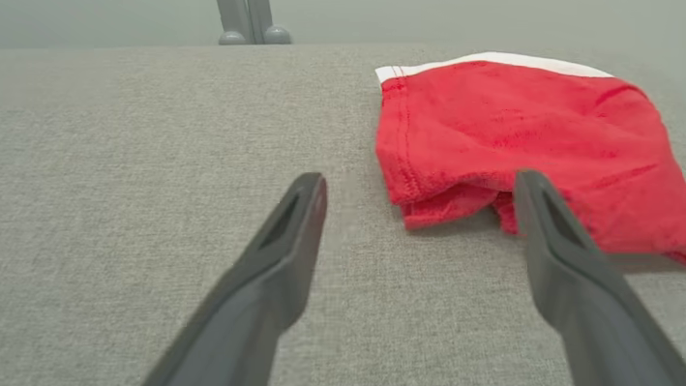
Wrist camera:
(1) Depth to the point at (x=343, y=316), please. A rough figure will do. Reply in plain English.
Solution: Seen from the camera, the point at (x=343, y=316) lies at a depth of 8 inches.
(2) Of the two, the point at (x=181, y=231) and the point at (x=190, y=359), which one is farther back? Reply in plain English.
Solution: Checking the point at (x=181, y=231) against the point at (x=190, y=359), the farther from the camera turns out to be the point at (x=181, y=231).
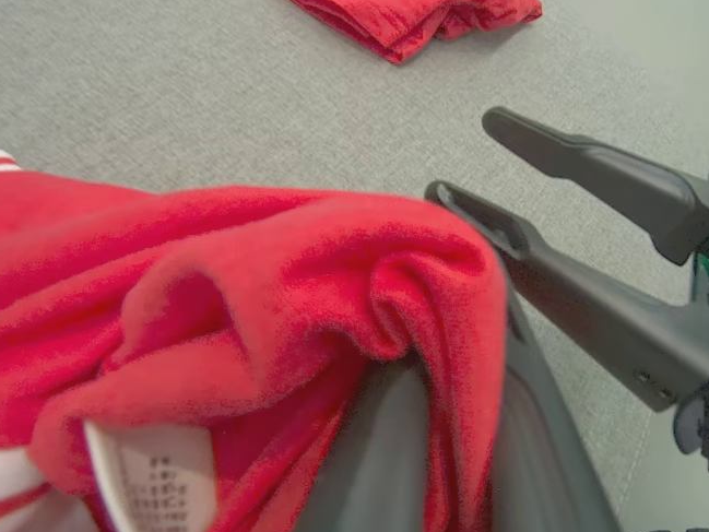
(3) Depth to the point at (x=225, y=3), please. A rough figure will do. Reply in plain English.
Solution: Seen from the camera, the point at (x=225, y=3) lies at a depth of 12 inches.
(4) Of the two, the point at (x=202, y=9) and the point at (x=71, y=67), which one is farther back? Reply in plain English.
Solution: Checking the point at (x=202, y=9) against the point at (x=71, y=67), the farther from the camera turns out to be the point at (x=202, y=9).
